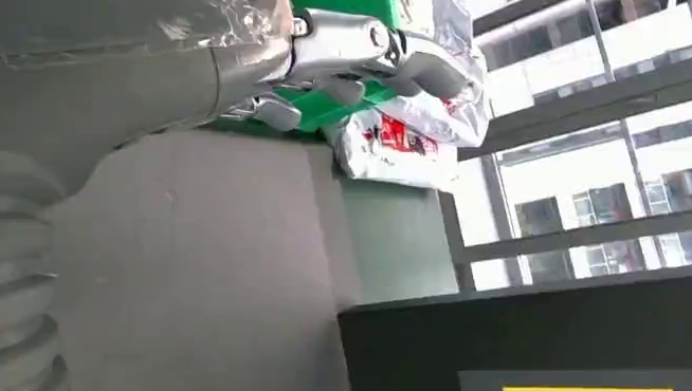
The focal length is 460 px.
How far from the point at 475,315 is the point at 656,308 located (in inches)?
3.95

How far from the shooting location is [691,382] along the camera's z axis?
0.241m

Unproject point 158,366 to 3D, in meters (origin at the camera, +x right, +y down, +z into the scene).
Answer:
(-0.094, 0.085, 0.227)

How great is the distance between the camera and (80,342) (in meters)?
0.196

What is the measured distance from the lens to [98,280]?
0.209m

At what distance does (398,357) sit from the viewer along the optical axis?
33.6 centimetres

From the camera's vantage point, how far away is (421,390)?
0.325 metres

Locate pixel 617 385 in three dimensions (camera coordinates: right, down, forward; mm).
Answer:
(151, 106, 260)

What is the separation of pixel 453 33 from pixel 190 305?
531mm

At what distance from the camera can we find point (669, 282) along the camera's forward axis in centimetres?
24.6

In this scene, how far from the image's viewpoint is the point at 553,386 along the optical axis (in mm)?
278

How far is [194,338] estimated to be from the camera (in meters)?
0.249

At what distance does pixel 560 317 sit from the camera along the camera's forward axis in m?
0.276

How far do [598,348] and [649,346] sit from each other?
2.5 centimetres

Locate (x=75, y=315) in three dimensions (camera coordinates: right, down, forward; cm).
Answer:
(-11.7, 5.2, 19.6)

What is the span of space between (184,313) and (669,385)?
0.261 m

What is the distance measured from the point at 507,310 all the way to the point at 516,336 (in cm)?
1.7

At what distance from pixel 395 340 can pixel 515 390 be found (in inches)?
3.41
